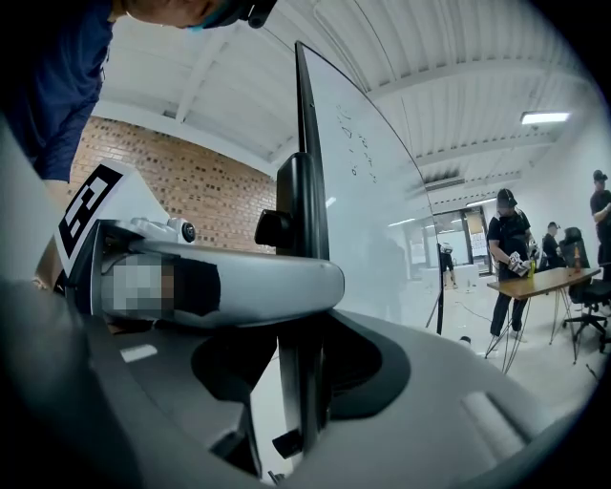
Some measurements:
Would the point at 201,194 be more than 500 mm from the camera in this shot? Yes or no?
yes
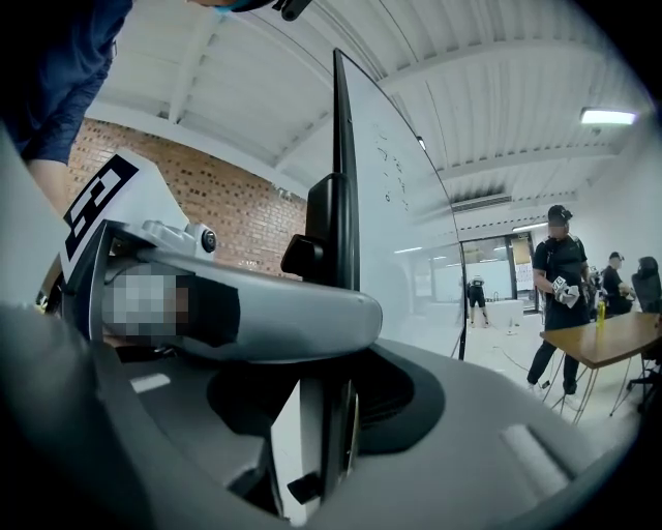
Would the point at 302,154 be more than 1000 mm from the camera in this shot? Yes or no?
yes
